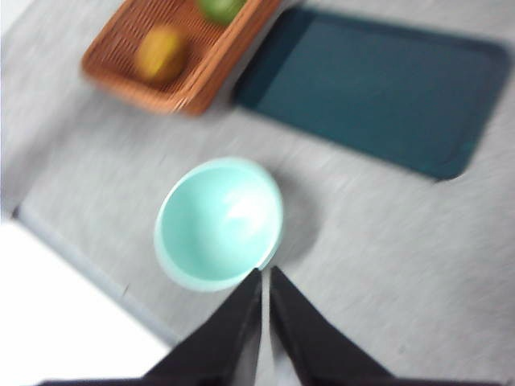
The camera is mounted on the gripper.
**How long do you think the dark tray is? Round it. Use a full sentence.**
Taking its longest dimension, the dark tray measures about 27 centimeters.

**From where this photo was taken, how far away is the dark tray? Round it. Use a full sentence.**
The camera is separated from the dark tray by 38 centimeters.

